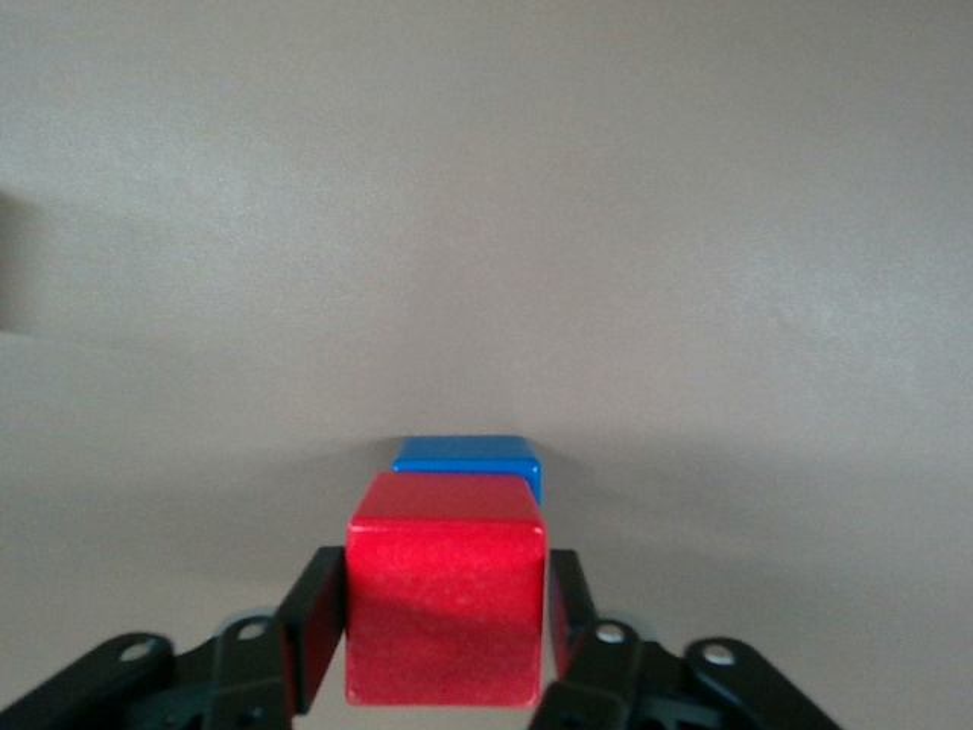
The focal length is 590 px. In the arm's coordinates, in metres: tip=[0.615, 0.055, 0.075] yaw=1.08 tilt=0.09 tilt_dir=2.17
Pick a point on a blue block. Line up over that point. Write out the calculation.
Blue block: at (467, 455)
Going straight down, the gripper lands at: (451, 581)
Gap right in the image ≈ 0.006 m
Gap up in the image ≈ 0.028 m
Image right, in the arm's axes = (cos(yaw), sin(yaw)) = (cos(1.08), sin(1.08)) = (0.471, 0.882)
Image up, in the arm's axes = (-sin(yaw), cos(yaw)) = (-0.882, 0.471)
Move = gap right × image right + gap up × image up = 0.006 × (0.471, 0.882) + 0.028 × (-0.882, 0.471) = (-0.022, 0.018) m
Goal = tip + move = (0.615, 0.055) + (-0.022, 0.018) = (0.593, 0.073) m
Length of the move = √((-0.022)² + 0.018²) = 0.028 m
Lined up before moving (within 0.02 m)? 0.028 ≥ 0.02, so no
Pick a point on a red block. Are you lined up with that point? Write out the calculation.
Red block: at (447, 548)
Going straight down, the gripper lands at: (451, 581)
Gap right in the image ≈ -0.001 m
Gap up in the image ≈ 0.017 m
Image right, in the arm's axes = (cos(yaw), sin(yaw)) = (cos(1.08), sin(1.08)) = (0.471, 0.882)
Image up, in the arm's axes = (-sin(yaw), cos(yaw)) = (-0.882, 0.471)
Move = gap right × image right + gap up × image up = -0.001 × (0.471, 0.882) + 0.017 × (-0.882, 0.471) = (-0.015, 0.007) m
Goal = tip + move = (0.615, 0.055) + (-0.015, 0.007) = (0.600, 0.062) m
Length of the move = √((-0.015)² + 0.007²) = 0.017 m
Lined up (within 0.02 m)? 0.017 < 0.02, so yes
